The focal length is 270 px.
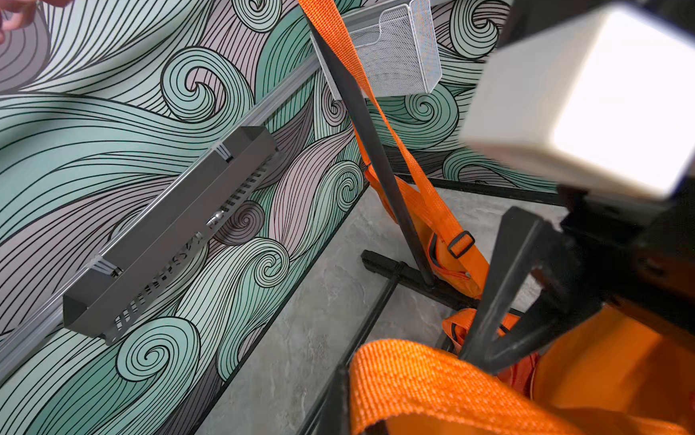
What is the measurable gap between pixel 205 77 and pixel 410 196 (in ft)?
1.557

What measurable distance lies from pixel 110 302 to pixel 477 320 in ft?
1.559

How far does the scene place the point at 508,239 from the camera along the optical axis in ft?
0.434

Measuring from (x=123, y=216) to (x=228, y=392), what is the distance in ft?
1.465

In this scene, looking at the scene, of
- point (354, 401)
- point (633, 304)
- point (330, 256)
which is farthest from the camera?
point (330, 256)

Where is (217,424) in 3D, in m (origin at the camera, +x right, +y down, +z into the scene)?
(-0.298, 0.444, 0.615)

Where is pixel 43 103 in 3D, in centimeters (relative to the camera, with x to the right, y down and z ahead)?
(-45.6, -16.0, 41.2)

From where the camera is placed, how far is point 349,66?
0.748 feet

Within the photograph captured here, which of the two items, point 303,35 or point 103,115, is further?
point 303,35

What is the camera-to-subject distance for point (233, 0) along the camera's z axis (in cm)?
55.9

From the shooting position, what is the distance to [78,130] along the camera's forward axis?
17.41 inches

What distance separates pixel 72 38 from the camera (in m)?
0.421

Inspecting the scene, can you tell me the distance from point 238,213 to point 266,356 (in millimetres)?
338

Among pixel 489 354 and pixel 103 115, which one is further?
pixel 103 115

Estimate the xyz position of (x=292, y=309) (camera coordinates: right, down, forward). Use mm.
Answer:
(-149, 233, 727)

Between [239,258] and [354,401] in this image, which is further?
[239,258]

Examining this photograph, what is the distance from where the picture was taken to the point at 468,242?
1.052 ft

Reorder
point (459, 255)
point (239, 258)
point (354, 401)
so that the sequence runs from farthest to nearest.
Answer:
point (239, 258) → point (459, 255) → point (354, 401)

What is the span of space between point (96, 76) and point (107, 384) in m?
0.535

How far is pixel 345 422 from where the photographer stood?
6.5 centimetres

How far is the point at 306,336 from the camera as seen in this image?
0.654m

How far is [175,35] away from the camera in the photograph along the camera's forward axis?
1.660 ft

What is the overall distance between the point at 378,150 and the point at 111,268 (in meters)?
0.495
